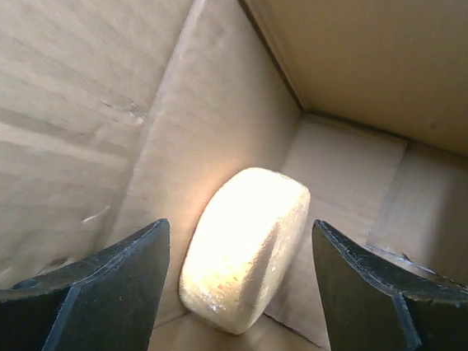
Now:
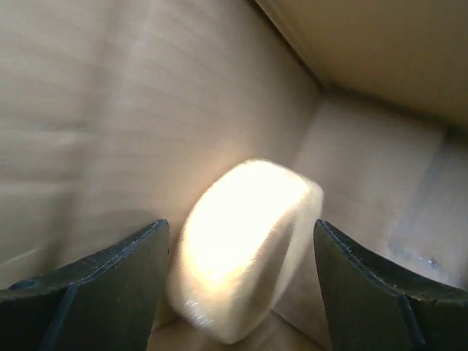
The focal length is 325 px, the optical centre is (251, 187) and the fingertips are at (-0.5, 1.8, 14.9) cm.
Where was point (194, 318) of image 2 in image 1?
[203, 311]
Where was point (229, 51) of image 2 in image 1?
[243, 69]
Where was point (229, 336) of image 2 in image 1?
[235, 327]
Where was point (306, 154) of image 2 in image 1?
[290, 167]
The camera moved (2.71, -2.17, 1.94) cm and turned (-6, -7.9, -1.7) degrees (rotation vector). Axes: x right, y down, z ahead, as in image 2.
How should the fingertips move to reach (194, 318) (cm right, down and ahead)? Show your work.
Same point in image 1: (203, 311)
Lens distortion: small
With the camera's turn undone = (203, 311) rotated by (6, 7.9, 1.7) degrees = (246, 271)
Parallax in x = 246 - 194 = 52 px
Pixels from centre = 246 - 251 = -5 px
Depth = (focal length * move right - pixels from centre * move ahead) / parallax = (325 * 2.71 - (-5) * 1.94) / 52 = (880.75 - (-9.7)) / 52 = 890.45 / 52 = 17.1 cm
Right of the camera = (x - centre x) * depth / focal length = (194 - 251) * 17.1 / 325 = -3.0 cm
Down from the camera = (y - centre y) * depth / focal length = (318 - 187) * 17.1 / 325 = 6.9 cm
From the fingertips = (right, down, depth) - fingertips = (-3.0, 6.9, 17.1) - (-0.5, 1.8, 14.9) = (-2.5, 5.1, 2.2) cm
If I closed now, would that point be between the fingertips? no
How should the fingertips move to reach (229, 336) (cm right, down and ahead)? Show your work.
Same point in image 1: (235, 327)
Lens distortion: small
With the camera's turn undone = (235, 327) rotated by (6, 7.9, 1.7) degrees = (276, 289)
Parallax in x = 276 - 229 = 47 px
Pixels from centre = 276 - 251 = 25 px
Depth = (focal length * move right - pixels from centre * move ahead) / parallax = (325 * 2.71 - 25 * 1.94) / 47 = (880.75 - 48.5) / 47 = 832.25 / 47 = 17.7 cm
Right of the camera = (x - centre x) * depth / focal length = (229 - 251) * 17.7 / 325 = -1.2 cm
Down from the camera = (y - centre y) * depth / focal length = (336 - 187) * 17.7 / 325 = 8.1 cm
From the fingertips = (right, down, depth) - fingertips = (-1.2, 8.1, 17.7) - (-0.5, 1.8, 14.9) = (-0.7, 6.3, 2.8) cm
If I closed now, would that point be between the fingertips? no
